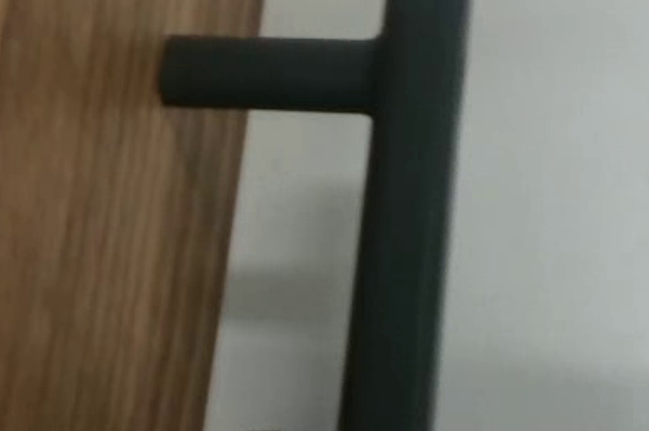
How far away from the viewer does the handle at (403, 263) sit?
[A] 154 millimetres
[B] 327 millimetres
[A]
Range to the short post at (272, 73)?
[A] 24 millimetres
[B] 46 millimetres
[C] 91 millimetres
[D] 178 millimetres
[D]
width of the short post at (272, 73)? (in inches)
0.5 inches
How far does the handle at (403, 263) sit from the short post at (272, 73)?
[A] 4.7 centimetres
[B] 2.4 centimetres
[A]
